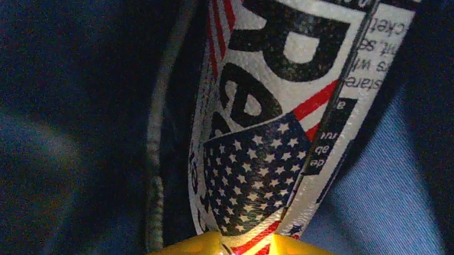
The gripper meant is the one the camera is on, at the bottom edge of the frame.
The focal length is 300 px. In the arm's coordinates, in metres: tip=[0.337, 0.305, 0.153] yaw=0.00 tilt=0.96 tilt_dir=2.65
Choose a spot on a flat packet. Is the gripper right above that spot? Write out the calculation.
Flat packet: at (259, 153)
Going straight down, the gripper lands at: (246, 249)
Gap right in the picture ≈ 0.010 m
Gap up in the picture ≈ 0.030 m
Picture right, in the arm's axes = (cos(yaw), sin(yaw)) = (cos(0.00), sin(0.00)) = (1.000, 0.000)
Picture up, in the arm's axes = (-sin(yaw), cos(yaw)) = (0.000, 1.000)
Move = gap right · picture right + gap up · picture up = 0.010 · (1.000, 0.000) + 0.030 · (0.000, 1.000) = (0.010, 0.030) m
Target = tip + move = (0.337, 0.305) + (0.010, 0.030) = (0.347, 0.335) m
Length of the move = √(0.010² + 0.030²) = 0.032 m
Lined up (within 0.02 m)? 0.032 ≥ 0.02, so no
